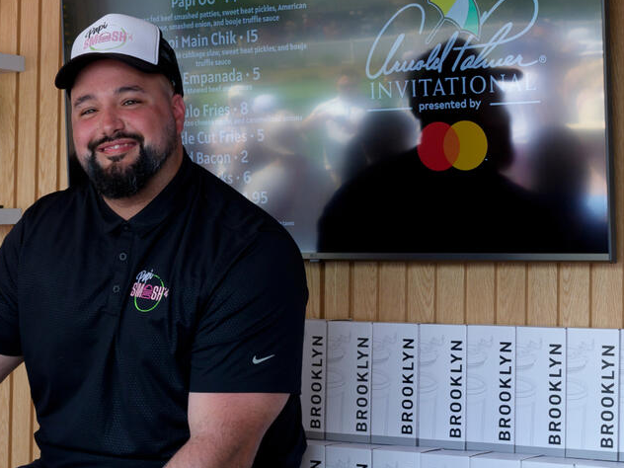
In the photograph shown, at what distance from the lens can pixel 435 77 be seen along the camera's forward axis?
9.16 ft

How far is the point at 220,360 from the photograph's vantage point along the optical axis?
2.26 metres

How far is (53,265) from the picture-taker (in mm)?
2508

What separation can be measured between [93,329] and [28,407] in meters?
1.01

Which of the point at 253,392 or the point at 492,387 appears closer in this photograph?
the point at 253,392

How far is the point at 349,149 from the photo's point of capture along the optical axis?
2.90 m

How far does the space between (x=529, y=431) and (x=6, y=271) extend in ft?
3.61

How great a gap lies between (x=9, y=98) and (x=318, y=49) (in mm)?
933

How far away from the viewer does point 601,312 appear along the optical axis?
273 cm

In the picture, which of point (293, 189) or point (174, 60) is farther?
point (293, 189)

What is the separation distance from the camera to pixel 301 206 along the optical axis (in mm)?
2965

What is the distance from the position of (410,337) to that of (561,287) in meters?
0.33

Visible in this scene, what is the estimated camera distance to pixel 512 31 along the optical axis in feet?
8.89

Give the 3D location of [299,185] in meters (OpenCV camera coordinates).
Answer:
(-0.03, -0.11, 2.97)

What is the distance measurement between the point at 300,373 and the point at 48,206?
2.23ft

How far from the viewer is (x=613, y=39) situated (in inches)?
106

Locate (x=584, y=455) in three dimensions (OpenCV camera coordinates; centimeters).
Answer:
(54, 44, 265)

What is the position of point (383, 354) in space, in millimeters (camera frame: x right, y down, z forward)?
(151, 257, 2803)

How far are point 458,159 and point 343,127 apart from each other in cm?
28

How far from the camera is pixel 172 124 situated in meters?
2.50
